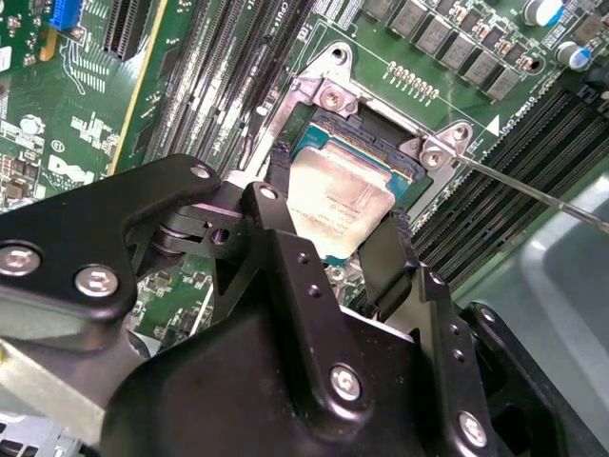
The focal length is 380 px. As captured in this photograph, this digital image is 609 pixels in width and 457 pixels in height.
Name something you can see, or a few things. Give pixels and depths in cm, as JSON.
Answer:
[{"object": "cpu", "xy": [338, 206], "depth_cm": 14.7}]

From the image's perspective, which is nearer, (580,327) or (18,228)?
(18,228)

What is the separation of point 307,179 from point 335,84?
0.035m

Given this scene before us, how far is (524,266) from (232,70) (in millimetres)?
152

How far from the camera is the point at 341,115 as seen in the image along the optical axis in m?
0.142

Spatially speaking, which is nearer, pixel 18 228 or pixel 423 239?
pixel 18 228

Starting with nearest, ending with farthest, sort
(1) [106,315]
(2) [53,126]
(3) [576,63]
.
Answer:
(1) [106,315] < (3) [576,63] < (2) [53,126]

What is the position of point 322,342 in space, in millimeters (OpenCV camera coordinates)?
(3, 20, 67)

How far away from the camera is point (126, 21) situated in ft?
0.391

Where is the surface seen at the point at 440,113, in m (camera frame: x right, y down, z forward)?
(0.052, -0.043, 0.142)

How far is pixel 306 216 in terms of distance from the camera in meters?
0.150

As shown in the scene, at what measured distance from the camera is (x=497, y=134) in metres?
0.146

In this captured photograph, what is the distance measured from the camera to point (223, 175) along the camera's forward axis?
0.158 meters

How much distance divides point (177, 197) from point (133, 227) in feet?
0.051

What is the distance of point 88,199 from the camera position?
7.6cm

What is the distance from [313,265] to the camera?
0.277 feet

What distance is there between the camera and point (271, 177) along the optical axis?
0.124m

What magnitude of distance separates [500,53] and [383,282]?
0.290 feet
